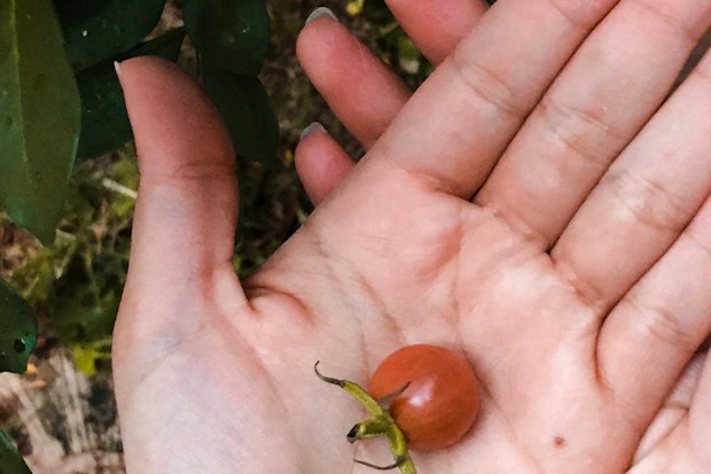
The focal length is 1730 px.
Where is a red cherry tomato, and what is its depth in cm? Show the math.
Location: (429, 394)
Opposite edges: (390, 356), (466, 434)
Span in the image = sqrt((466 - 390)**2 + (434 - 356)**2) = 109 px
Real span ~ 2.0 cm
Distance = focal length * real span / span in the image = 1730 * 2.0 / 109 = 31.7 cm
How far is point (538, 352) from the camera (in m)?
0.34
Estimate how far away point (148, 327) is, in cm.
32.6
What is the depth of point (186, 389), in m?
0.33
